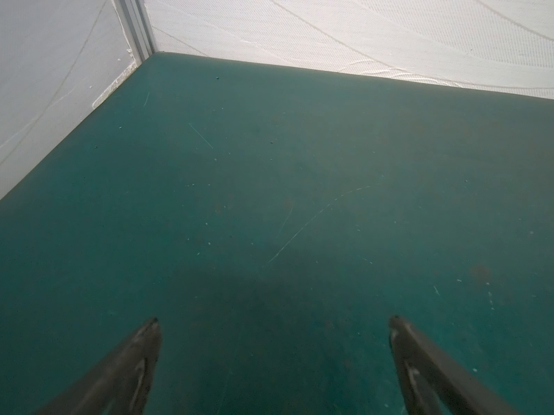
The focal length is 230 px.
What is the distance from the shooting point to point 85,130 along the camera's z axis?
0.265 meters

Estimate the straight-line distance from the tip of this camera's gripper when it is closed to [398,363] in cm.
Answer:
4.9

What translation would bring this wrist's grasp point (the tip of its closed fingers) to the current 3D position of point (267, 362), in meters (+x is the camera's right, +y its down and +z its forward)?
(-0.004, 0.041, 0.051)

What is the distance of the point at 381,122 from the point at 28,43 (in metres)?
0.399

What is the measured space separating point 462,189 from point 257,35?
0.342 metres

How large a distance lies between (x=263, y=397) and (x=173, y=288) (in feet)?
0.289

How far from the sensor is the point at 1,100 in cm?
22.0

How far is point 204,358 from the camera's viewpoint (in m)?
0.146

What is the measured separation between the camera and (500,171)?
0.251 meters

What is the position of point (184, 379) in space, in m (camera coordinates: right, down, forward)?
(-0.055, 0.095, 0.140)

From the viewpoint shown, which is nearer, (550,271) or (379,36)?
(550,271)

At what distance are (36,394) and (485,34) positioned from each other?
55.7cm

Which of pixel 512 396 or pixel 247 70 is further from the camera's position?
pixel 247 70

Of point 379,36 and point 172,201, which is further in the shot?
point 379,36

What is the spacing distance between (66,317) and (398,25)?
18.37 inches

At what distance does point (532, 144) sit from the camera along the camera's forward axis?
0.281m

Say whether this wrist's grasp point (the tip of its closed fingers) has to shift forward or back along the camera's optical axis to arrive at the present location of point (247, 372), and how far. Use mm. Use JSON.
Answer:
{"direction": "forward", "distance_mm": 48}

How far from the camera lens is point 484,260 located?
0.191m

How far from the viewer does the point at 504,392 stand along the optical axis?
5.64 inches

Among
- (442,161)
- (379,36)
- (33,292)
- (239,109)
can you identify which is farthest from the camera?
(379,36)

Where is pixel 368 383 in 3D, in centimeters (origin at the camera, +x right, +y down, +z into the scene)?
(5.4, 9.8, 14.3)

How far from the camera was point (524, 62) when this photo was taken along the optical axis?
32.9cm

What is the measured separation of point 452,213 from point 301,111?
198 mm

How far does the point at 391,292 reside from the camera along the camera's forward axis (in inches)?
6.84

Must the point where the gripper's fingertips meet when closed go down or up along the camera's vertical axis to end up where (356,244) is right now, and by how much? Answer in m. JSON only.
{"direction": "up", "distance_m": 0.019}

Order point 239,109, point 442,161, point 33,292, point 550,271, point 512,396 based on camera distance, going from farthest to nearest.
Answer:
point 239,109
point 442,161
point 550,271
point 33,292
point 512,396

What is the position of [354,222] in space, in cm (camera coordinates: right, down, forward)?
(6.8, 1.2, 20.7)
